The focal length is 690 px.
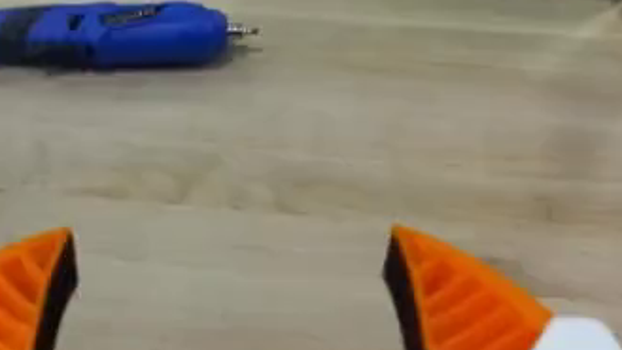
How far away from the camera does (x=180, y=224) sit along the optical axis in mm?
559

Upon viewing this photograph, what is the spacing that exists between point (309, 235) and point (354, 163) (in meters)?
0.074

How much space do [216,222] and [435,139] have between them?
204mm

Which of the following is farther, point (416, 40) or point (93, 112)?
point (416, 40)

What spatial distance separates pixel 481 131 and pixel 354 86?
0.117 metres

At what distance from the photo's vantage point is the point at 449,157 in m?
0.621

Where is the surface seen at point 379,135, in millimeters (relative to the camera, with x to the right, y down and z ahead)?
(56, -33, 613)

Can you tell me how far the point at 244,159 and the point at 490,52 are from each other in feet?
0.799

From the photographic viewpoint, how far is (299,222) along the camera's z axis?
1.903ft

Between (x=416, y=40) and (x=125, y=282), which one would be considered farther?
(x=416, y=40)

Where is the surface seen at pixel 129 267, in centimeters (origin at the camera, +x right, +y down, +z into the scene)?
(-14.6, 7.5, 54.2)

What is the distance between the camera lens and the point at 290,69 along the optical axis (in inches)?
24.00

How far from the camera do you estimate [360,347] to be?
566 mm

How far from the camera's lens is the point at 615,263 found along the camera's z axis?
24.86 inches

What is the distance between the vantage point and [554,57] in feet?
2.184

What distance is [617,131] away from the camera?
2.168 ft

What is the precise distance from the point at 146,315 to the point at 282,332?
0.111 meters

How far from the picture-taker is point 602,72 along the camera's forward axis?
0.672 metres

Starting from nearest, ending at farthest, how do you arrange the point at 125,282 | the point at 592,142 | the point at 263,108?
the point at 125,282
the point at 263,108
the point at 592,142

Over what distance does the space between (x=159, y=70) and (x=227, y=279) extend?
18.6 centimetres

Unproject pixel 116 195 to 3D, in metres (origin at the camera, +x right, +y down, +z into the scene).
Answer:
(-0.160, 0.017, 0.553)

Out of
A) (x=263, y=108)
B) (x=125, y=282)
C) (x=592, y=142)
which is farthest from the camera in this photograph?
(x=592, y=142)

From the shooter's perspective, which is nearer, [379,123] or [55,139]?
[55,139]
